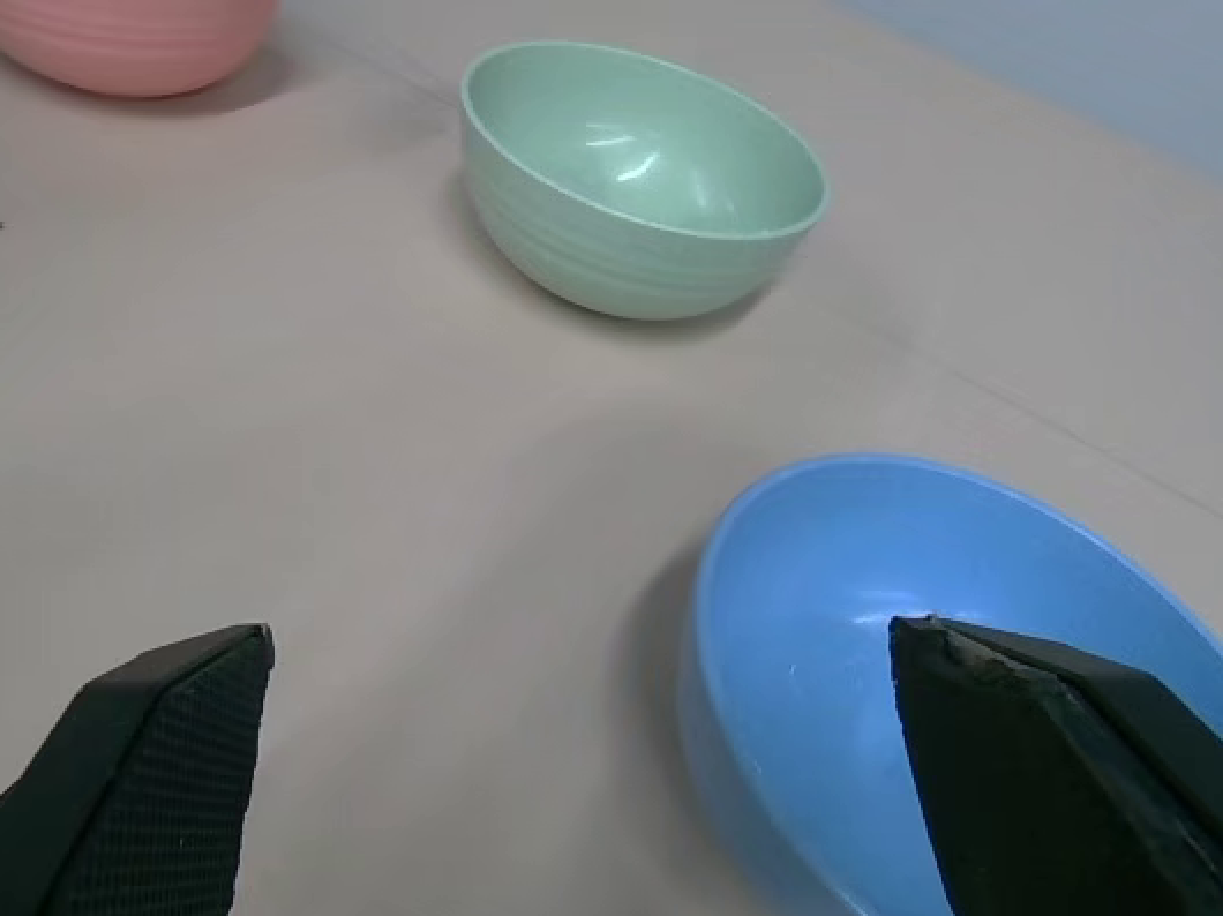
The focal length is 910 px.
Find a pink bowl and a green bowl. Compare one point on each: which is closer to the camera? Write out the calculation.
Pink bowl: pixel (114, 47), depth ≈ 31.4 cm
Green bowl: pixel (633, 183), depth ≈ 36.1 cm
Depths: 31.4 < 36.1
Answer: pink bowl
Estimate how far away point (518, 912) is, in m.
0.185
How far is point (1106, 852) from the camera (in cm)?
6.4
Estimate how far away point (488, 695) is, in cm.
21.6
